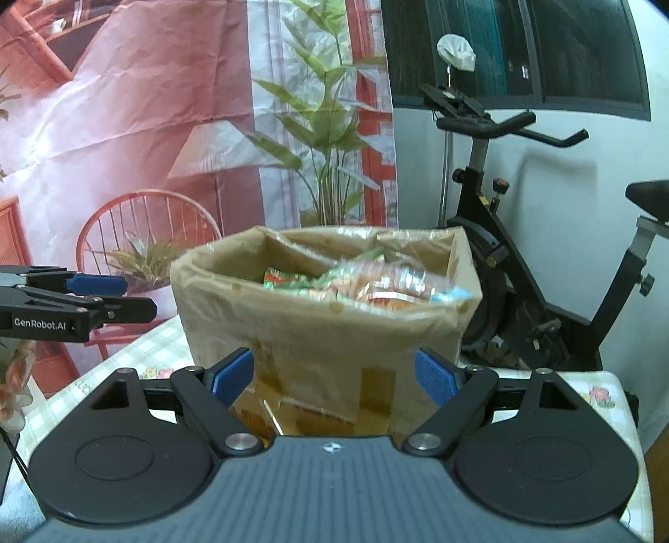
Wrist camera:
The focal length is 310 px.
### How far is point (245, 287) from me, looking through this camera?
Approx. 251 mm.

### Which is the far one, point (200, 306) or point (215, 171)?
Point (215, 171).

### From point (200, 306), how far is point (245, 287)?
Approx. 75 mm.

